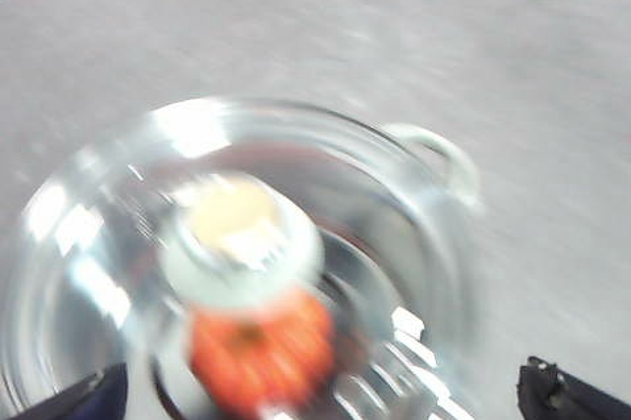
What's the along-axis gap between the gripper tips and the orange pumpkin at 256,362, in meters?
0.166 m more.
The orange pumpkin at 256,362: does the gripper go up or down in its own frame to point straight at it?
In gripper coordinates, pointing straight at the orange pumpkin at 256,362 requires the gripper to move down.
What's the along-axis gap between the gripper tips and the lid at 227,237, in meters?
0.127 m more.
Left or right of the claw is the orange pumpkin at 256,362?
Left, judging by the image.
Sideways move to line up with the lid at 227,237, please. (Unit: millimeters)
For the lid at 227,237: 42 mm to the left.
